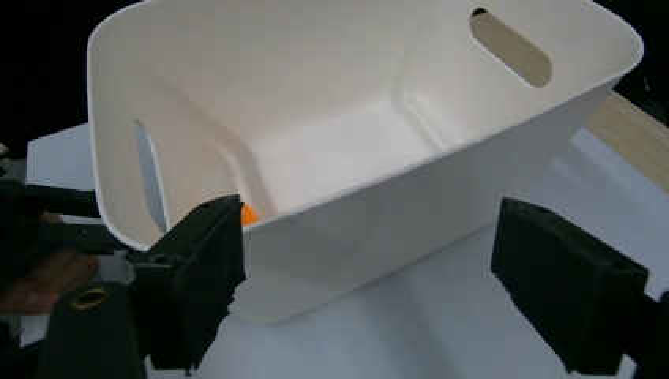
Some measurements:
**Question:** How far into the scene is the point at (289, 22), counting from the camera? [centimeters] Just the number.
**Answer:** 25.7

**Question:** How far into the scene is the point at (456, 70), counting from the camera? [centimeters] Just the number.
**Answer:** 29.1

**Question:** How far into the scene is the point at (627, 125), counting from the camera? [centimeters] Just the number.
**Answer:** 36.4

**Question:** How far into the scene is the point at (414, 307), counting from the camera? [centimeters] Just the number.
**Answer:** 24.5

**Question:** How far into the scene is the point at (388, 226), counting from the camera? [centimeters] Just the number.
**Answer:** 16.8

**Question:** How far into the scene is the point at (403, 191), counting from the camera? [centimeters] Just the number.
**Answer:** 14.3

